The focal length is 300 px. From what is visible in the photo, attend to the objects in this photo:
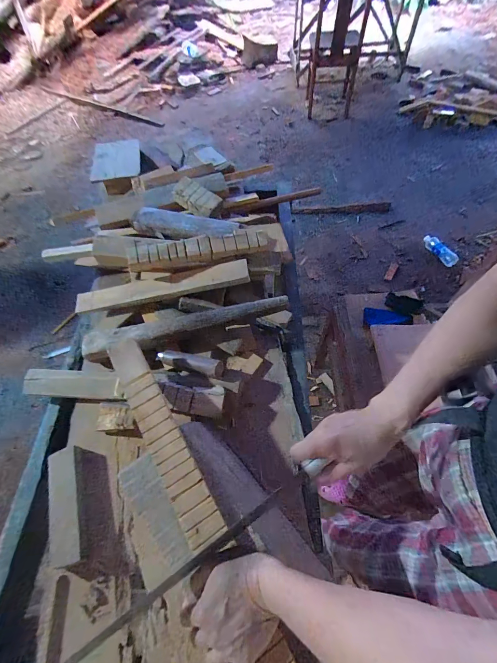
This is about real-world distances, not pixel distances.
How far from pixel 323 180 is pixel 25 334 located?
202.3 cm

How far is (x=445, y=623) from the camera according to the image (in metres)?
0.190

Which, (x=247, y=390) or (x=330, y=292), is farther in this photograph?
(x=330, y=292)

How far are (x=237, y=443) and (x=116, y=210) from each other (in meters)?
0.665

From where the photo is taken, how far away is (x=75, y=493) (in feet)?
1.597

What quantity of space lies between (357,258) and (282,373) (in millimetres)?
1249

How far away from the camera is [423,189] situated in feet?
6.459

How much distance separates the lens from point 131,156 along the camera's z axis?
38.69 inches

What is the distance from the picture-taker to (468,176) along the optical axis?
6.565ft

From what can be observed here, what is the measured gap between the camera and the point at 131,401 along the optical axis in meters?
0.469

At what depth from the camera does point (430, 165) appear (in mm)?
2090

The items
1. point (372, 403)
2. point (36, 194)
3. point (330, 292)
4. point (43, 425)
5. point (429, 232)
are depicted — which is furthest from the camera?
point (36, 194)

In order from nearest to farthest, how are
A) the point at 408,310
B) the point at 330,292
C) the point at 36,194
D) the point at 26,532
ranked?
the point at 26,532 → the point at 408,310 → the point at 330,292 → the point at 36,194

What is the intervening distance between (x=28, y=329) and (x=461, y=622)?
5.853 ft

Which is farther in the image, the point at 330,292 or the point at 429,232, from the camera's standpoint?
the point at 429,232

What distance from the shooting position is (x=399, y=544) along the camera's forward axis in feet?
1.669

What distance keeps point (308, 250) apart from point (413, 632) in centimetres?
162.4

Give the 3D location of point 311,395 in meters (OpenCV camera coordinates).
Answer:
(0.264, 0.266, 1.238)

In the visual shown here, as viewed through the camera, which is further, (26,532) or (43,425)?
(43,425)

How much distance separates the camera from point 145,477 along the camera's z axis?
1.418ft

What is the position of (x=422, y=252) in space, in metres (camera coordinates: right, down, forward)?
(0.943, -0.428, 1.613)

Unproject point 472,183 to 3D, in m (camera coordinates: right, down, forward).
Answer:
(1.475, -0.973, 1.957)

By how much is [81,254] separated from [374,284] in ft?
4.386
